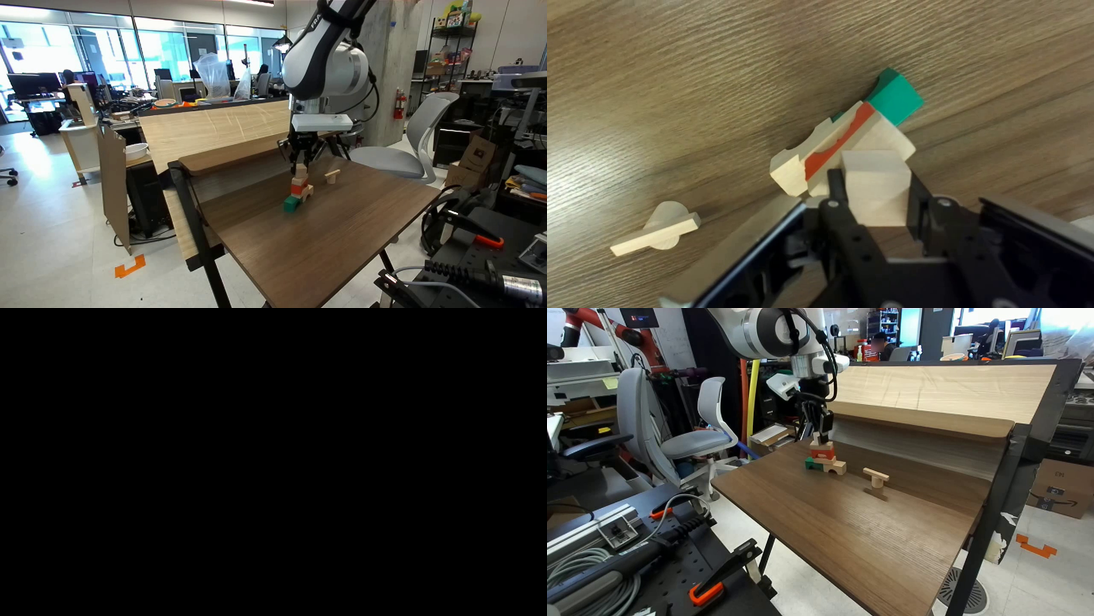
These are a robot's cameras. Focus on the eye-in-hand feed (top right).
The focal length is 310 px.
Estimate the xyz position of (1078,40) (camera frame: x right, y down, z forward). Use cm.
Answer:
(20.3, -9.0, 24.8)

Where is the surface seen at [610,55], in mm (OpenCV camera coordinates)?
(-151, -72, 225)

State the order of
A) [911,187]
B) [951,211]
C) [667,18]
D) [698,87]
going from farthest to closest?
[698,87] > [667,18] > [911,187] > [951,211]

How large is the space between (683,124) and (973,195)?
0.271m

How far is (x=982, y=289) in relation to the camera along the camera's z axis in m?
0.074

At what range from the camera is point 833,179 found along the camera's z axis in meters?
0.151

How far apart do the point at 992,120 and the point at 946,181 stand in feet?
0.220

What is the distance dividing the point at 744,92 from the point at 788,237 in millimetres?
161

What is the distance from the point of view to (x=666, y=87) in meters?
0.237

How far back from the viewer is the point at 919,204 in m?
0.136

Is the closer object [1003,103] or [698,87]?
[698,87]

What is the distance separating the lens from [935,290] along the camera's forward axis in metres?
0.084

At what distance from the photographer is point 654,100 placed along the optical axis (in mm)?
241

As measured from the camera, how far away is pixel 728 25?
0.731 ft

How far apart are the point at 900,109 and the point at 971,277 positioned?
16.3 cm

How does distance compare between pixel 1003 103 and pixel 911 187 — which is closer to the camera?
pixel 911 187

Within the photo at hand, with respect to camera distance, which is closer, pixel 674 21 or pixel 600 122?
pixel 674 21

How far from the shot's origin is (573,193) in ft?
0.884

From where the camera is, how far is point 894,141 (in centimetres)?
17.3

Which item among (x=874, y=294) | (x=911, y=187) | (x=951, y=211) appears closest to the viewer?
(x=874, y=294)

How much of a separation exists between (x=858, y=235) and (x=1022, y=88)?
0.238m

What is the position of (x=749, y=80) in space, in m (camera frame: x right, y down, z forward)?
(-0.055, -0.057, 0.240)

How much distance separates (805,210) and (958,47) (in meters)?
0.193
